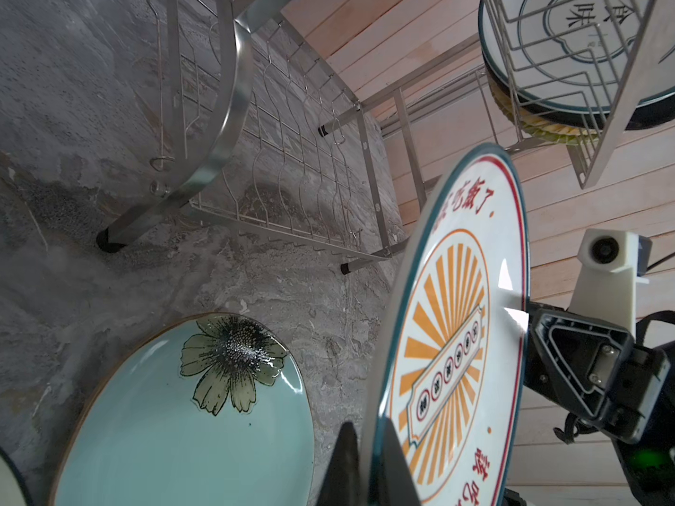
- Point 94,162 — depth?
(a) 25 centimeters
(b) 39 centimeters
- (a) 25 centimeters
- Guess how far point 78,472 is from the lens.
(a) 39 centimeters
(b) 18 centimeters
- (b) 18 centimeters
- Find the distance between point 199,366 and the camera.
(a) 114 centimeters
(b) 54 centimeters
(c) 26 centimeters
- (c) 26 centimeters
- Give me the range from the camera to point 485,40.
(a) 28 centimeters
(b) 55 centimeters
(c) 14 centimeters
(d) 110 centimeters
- (a) 28 centimeters
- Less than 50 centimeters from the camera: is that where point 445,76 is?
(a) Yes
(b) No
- (b) No
